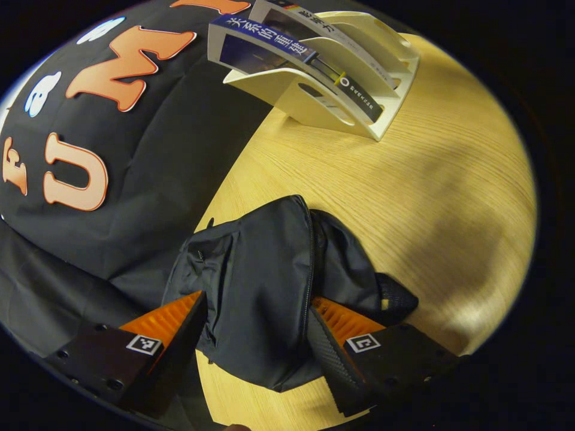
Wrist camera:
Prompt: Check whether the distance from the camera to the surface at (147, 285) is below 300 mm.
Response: no

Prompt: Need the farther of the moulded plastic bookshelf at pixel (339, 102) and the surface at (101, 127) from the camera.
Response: The surface at (101, 127) is the farther one.

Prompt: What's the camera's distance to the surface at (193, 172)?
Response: Its depth is about 598 mm.

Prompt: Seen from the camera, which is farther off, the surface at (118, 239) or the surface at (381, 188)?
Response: The farther one is the surface at (118, 239).

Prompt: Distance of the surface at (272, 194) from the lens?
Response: 377 mm, roughly.

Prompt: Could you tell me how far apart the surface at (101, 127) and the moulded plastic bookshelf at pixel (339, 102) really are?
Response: Somewhere around 663 mm.

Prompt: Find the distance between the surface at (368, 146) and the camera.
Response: It's 229 mm away.

